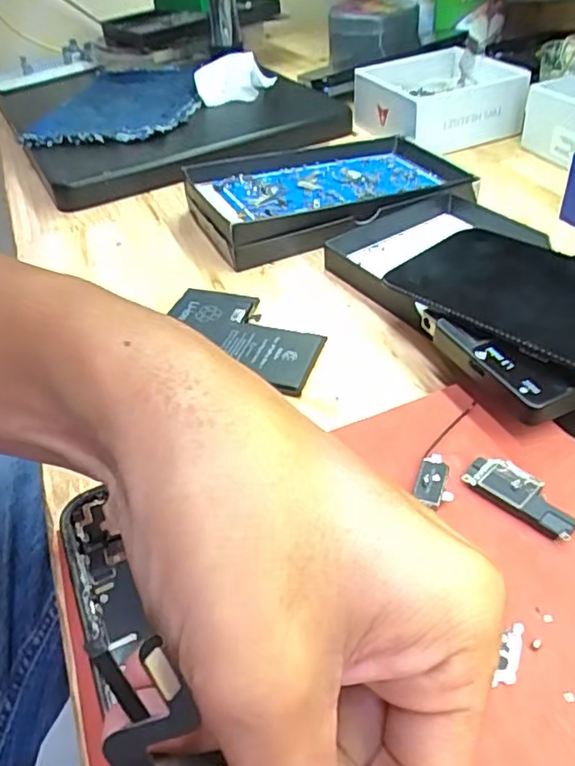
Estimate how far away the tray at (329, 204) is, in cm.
41.2
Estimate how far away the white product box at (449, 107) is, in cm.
48.1
